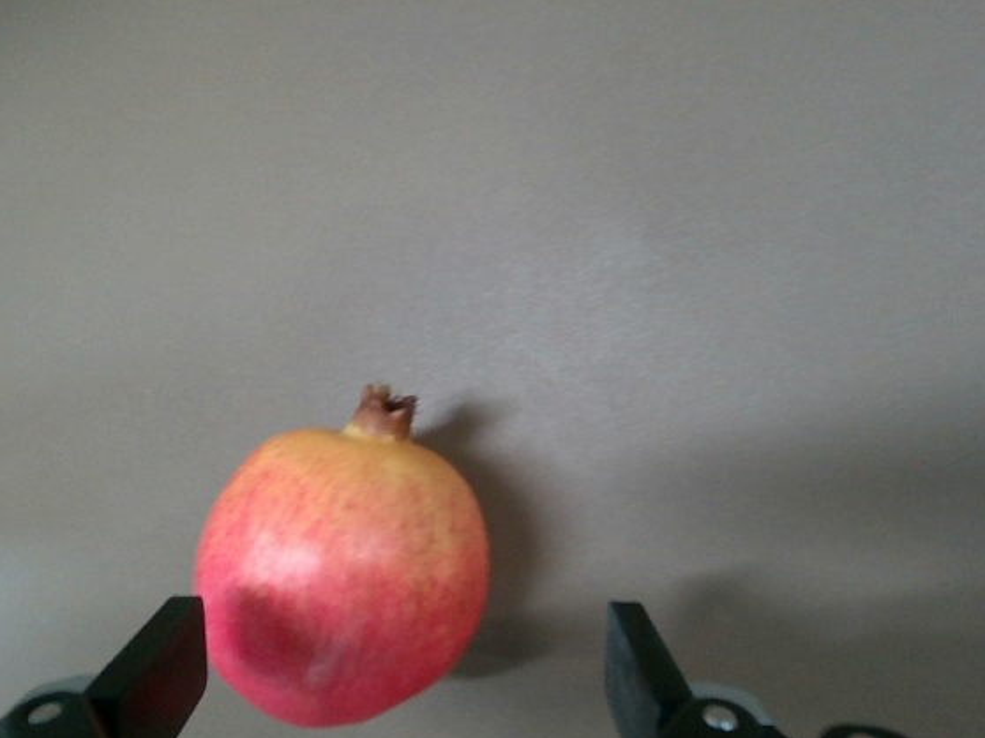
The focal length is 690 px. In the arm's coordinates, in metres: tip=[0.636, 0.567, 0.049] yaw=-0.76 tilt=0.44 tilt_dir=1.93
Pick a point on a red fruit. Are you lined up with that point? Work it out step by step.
Red fruit: pixel (343, 567)
Where the gripper would land: (411, 616)
Error right in the picture ≈ -0.007 m
Error up in the picture ≈ 0.015 m
Picture right, in the arm's axes = (cos(yaw), sin(yaw)) = (cos(-0.76), sin(-0.76)) = (0.725, -0.689)
Picture up, in the arm's axes = (-sin(yaw), cos(yaw)) = (0.689, 0.725)
Move = error right * picture right + error up * picture up = -0.007 * (0.725, -0.689) + 0.015 * (0.689, 0.725) = (0.005, 0.016) m
New position = tip + move = (0.636, 0.567) + (0.005, 0.016) = (0.641, 0.583) m
Length of the move = sqrt(0.005^2 + 0.016^2) = 0.017 m
Lined up (within 0.02 m)? 0.017 < 0.02, so yes
